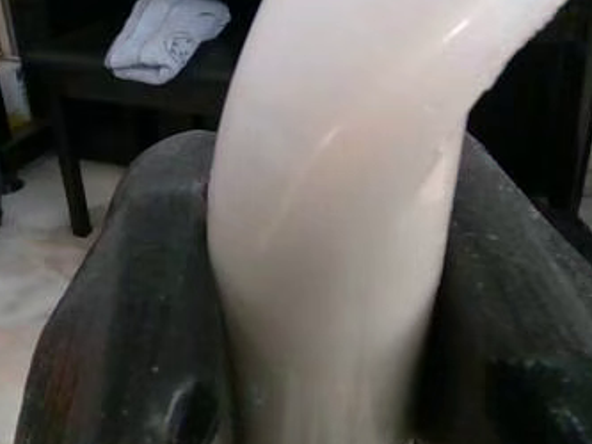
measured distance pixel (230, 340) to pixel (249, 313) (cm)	0.5
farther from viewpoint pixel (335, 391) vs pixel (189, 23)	pixel (189, 23)
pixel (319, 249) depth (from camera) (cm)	5.9
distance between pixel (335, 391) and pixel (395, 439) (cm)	1.3
